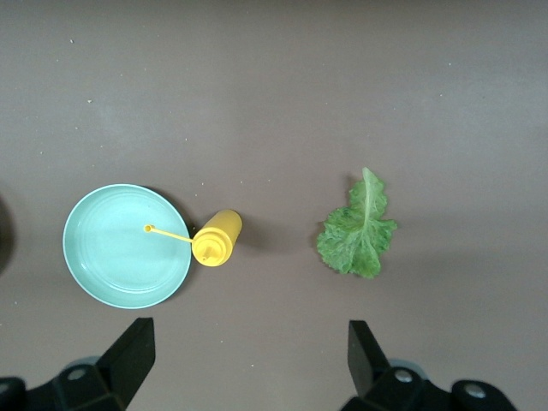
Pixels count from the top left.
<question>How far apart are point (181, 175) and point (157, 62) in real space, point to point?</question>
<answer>approx. 17.1 centimeters</answer>
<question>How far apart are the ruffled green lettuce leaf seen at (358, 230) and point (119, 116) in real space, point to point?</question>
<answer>approx. 40.3 centimeters</answer>
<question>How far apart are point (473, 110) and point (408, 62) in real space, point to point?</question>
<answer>approx. 12.6 centimeters</answer>
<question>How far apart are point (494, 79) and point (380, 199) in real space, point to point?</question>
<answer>approx. 24.7 centimeters</answer>
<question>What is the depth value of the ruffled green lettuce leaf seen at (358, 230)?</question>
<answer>approx. 50.4 centimeters</answer>
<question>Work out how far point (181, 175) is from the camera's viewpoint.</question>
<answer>approx. 51.5 centimeters</answer>
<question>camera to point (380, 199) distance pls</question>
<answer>approx. 50.3 centimeters</answer>
